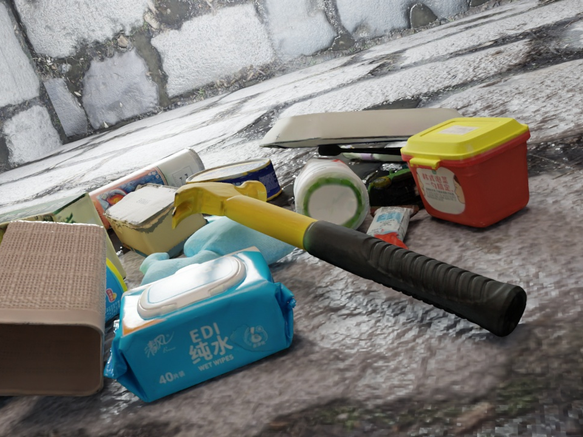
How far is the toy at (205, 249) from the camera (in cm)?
55.1
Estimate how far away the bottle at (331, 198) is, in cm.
60.1
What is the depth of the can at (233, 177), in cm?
79.7
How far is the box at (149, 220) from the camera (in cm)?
72.8
